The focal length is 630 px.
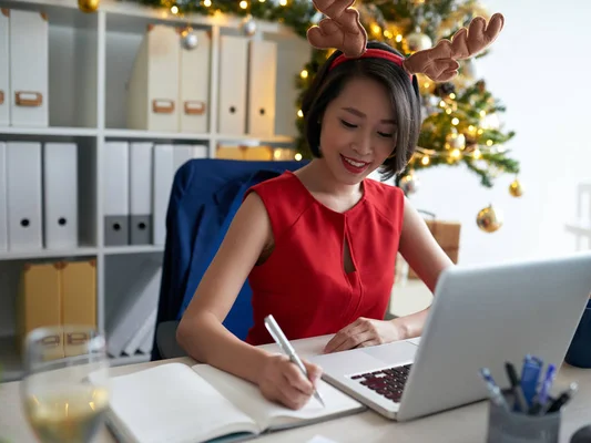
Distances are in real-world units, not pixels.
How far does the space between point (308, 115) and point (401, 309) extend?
3.56 feet

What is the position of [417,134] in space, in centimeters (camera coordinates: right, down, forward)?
(25, -18, 130)

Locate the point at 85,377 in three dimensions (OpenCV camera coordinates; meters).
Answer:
(-0.18, 0.14, 0.56)

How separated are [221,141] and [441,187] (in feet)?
4.82

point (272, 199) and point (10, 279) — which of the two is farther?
point (10, 279)

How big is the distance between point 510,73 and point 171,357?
10.3 ft

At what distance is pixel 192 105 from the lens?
2.45 meters

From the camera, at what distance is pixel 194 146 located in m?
2.47

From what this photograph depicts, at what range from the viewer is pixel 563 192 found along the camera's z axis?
4055 mm

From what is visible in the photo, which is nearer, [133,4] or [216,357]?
[216,357]

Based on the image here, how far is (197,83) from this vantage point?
244 cm

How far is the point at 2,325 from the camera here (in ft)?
8.43

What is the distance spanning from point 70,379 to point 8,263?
220cm

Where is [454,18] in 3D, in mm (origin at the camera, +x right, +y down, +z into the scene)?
(627, -804, 2476)

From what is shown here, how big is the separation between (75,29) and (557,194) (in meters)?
3.04

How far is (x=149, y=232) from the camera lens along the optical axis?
2459 millimetres

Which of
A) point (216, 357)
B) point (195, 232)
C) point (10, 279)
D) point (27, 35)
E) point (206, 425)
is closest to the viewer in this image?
point (206, 425)

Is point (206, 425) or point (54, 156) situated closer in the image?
point (206, 425)

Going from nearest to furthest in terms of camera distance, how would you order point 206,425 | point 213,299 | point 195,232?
point 206,425 → point 213,299 → point 195,232

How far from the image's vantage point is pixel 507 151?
2542 millimetres

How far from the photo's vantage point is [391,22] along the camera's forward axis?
2.48 metres

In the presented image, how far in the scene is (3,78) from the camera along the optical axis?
2.15 m

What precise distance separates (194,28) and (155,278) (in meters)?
1.01
